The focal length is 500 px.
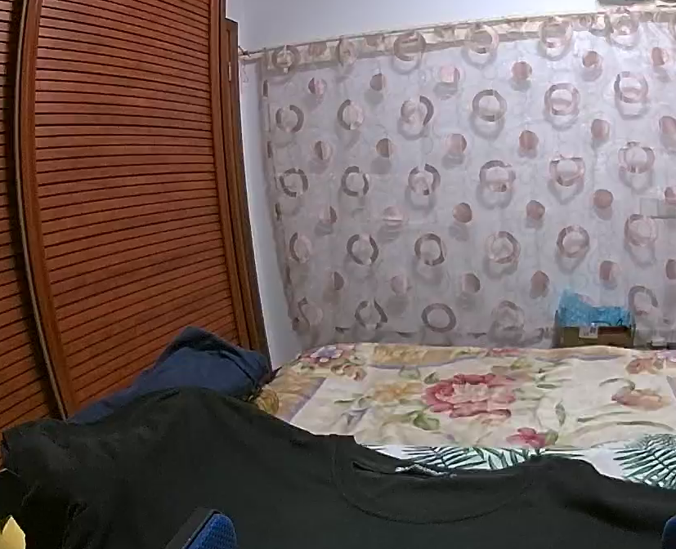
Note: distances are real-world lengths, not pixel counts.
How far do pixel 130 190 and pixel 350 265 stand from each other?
136.3cm

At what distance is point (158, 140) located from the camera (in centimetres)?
129.0

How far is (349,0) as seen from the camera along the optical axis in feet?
7.379

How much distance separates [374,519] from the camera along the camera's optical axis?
0.377 m

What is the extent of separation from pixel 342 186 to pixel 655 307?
4.902 ft

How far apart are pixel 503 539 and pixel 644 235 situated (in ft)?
6.393

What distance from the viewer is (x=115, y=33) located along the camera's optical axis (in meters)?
1.109

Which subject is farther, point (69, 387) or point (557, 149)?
point (557, 149)

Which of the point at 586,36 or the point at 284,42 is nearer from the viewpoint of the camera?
the point at 586,36

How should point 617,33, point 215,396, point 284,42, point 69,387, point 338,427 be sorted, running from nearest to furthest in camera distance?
point 215,396 → point 69,387 → point 338,427 → point 617,33 → point 284,42

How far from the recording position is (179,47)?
134.4cm

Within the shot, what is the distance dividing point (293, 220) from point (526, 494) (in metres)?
2.203

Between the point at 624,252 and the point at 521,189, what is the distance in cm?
51.0

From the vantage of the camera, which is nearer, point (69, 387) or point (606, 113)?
point (69, 387)

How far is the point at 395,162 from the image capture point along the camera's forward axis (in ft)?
7.424

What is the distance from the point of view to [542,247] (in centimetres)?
206.1

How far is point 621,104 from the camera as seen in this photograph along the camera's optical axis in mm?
1833

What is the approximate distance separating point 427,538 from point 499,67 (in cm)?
210.4

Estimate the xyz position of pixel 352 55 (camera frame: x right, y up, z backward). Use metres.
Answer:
(0.023, 1.029, -2.264)

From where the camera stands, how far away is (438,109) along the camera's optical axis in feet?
7.074

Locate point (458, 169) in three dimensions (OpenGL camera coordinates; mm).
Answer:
(503, 464, -2159)

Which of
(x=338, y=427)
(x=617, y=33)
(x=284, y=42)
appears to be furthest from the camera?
(x=284, y=42)

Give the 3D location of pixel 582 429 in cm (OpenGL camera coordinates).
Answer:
(51.7, -32.3, -97.0)
